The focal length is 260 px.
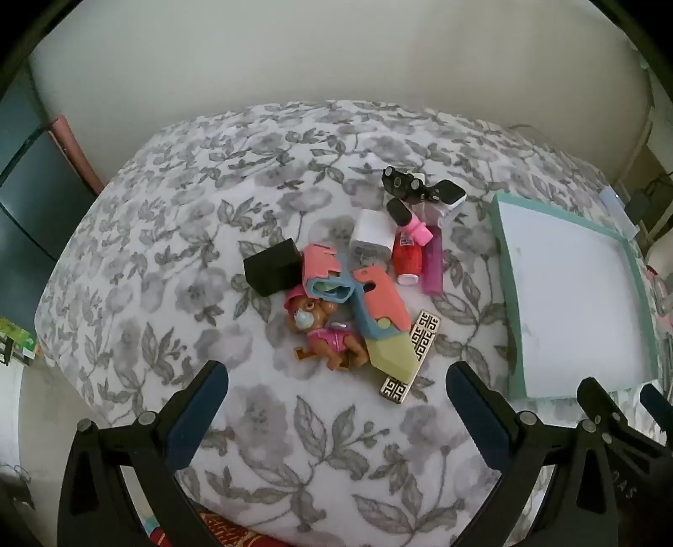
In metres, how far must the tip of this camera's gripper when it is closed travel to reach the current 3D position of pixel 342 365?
0.08

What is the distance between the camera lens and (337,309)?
0.23 metres

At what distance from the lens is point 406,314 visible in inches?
8.09

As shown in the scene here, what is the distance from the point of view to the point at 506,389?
184 mm

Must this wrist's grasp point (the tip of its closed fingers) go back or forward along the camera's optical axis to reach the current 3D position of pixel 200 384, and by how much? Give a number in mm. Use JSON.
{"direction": "back", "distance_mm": 46}

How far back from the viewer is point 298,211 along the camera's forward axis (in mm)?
301

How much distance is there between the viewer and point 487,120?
403 mm

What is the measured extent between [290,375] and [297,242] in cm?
14.1

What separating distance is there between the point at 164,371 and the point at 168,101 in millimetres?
798

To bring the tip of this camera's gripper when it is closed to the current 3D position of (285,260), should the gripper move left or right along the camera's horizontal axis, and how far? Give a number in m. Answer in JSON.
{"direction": "left", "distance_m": 0.043}

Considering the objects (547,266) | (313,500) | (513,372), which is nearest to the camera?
(313,500)

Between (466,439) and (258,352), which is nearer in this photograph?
(466,439)

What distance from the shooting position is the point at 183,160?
1.371 ft

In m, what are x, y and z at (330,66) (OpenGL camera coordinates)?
(-0.011, 0.482, -0.405)

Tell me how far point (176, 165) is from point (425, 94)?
1.758 feet

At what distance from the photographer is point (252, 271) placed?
224 mm

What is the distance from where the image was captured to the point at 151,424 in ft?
0.19

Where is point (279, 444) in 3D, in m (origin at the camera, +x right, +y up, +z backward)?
(-0.046, -0.129, -0.185)

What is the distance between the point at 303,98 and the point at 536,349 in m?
0.64

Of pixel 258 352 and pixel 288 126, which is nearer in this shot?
pixel 258 352

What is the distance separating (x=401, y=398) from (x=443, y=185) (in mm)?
212

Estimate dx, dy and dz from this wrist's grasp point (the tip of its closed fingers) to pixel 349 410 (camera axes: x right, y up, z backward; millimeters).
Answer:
(12, -64, -64)

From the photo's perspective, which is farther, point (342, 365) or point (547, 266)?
point (547, 266)

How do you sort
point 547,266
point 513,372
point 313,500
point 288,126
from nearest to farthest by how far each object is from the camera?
1. point 313,500
2. point 513,372
3. point 547,266
4. point 288,126

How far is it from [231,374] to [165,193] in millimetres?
358

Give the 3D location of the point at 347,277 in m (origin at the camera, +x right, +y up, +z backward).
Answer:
(0.010, 0.010, -0.211)

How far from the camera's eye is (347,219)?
0.940 feet
